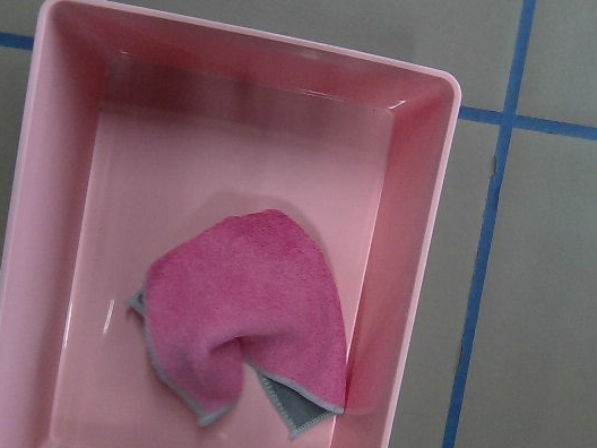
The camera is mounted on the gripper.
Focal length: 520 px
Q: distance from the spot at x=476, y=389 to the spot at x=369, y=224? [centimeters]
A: 16.6cm
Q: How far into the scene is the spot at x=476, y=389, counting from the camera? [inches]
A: 17.3in
